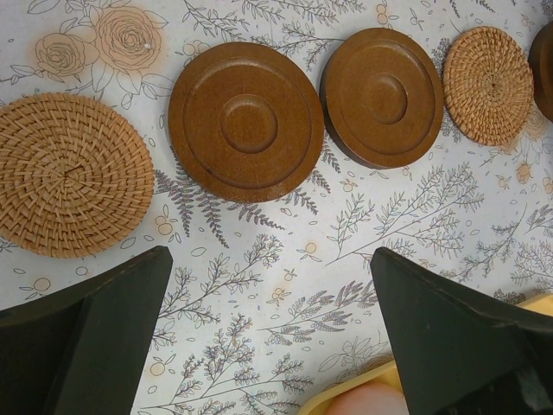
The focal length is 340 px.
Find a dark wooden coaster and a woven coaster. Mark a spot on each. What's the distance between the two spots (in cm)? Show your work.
Dark wooden coaster: at (246, 124), depth ~ 23.2 cm
Woven coaster: at (78, 175), depth ~ 20.0 cm
Offset across the image ~ 10.5 cm
Depth offset = 23.2 - 20.0 = 3.2 cm
Distance = sqrt(offset across the image**2 + depth offset**2) = sqrt(10.5**2 + 3.2**2) = 11.0 cm
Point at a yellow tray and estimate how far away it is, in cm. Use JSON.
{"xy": [386, 375], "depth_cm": 27.1}
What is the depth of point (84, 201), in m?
0.201
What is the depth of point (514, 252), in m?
0.320
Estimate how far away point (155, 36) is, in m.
0.218
